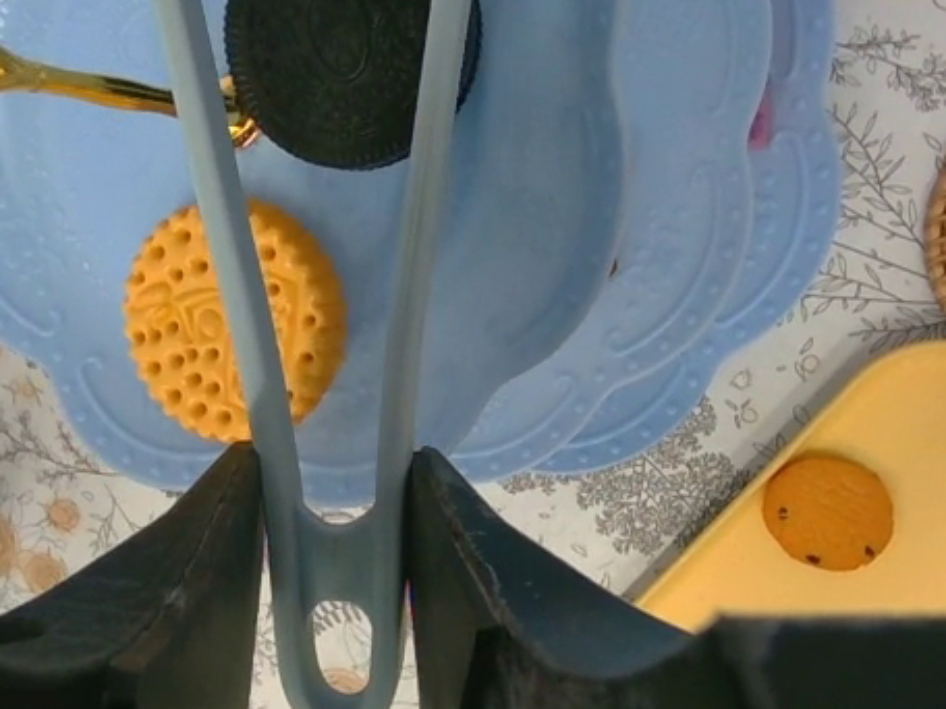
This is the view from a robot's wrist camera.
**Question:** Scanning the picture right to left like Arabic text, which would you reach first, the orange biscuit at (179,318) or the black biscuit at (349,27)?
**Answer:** The black biscuit.

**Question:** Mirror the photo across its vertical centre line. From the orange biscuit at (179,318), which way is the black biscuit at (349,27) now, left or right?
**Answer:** Left.

